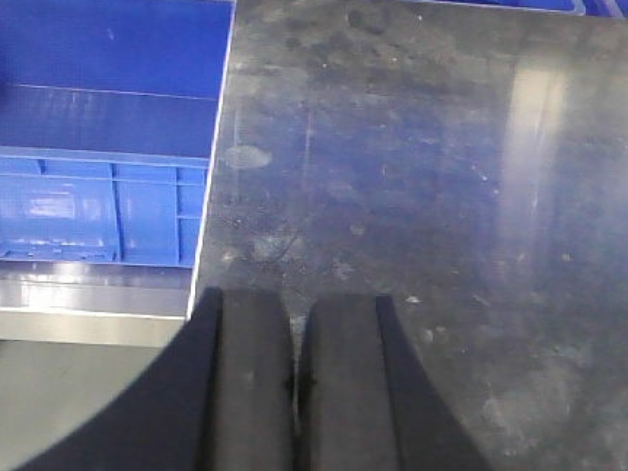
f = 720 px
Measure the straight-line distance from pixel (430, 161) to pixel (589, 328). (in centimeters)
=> 11.4
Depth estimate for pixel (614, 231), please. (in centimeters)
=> 36.3
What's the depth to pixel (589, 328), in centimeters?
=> 32.2
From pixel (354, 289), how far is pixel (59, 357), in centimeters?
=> 104.4
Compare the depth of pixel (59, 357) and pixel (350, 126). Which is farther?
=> pixel (59, 357)
